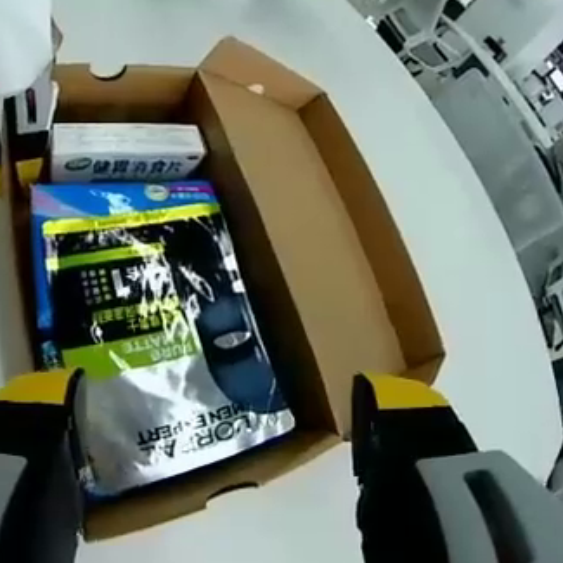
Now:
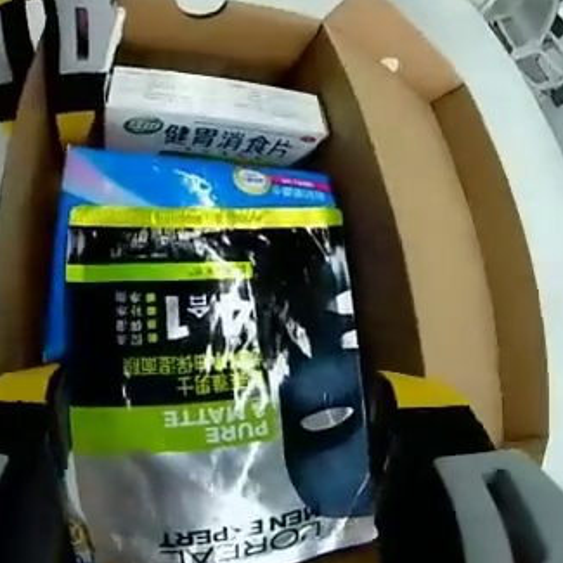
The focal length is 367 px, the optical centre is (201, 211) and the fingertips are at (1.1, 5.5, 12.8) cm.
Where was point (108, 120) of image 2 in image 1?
[54, 163]
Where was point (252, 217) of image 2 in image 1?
[159, 215]
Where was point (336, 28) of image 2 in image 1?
[208, 72]
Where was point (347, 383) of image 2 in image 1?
[242, 315]
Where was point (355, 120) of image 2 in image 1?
[223, 141]
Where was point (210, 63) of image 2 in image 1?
[118, 108]
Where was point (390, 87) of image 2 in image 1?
[257, 106]
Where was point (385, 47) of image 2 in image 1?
[250, 78]
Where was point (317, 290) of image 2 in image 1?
[210, 256]
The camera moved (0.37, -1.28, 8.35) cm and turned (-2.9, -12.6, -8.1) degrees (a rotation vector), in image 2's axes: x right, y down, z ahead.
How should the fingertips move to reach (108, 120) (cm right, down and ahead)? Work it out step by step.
Match in image 1: (54, 163)
Lens distortion: too large to triangulate
Depth: about 17.3 cm
Right of the camera: about -4.6 cm
Down from the camera: about -4.5 cm
Offset = (right, down, depth) - fingertips = (-4.6, -4.5, 17.3) - (1.1, 5.5, 12.8) = (-5.7, -10.0, 4.5) cm
Would closing now pinch that exact spot? no
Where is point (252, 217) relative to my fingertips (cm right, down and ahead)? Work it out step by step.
Match in image 1: (159, 215)
Lens distortion: small
Corrected for the turn = (159, 215) rotated by (2.9, 12.6, 8.1) degrees = (241, 196)
Parallax in y = 196 - 217 = -21 px
Pixels from centre = 196 - 211 = -15 px
Depth = (focal length * move down - pixels from centre * move ahead) / parallax = (367 * (-1.28) - (-15) * 8.35) / (-21) = (-469.76 - (-125.25)) / (-21) = -344.51 / (-21) = 16.4 cm
Right of the camera = (x - centre x) * depth / focal length = (252 - 201) * 16.4 / 367 = 2.3 cm
Down from the camera = (y - centre y) * depth / focal length = (217 - 211) * 16.4 / 367 = 0.3 cm
Offset = (right, down, depth) - fingertips = (2.3, 0.3, 16.4) - (1.1, 5.5, 12.8) = (1.2, -5.2, 3.6) cm
Would closing now pinch that exact spot? no
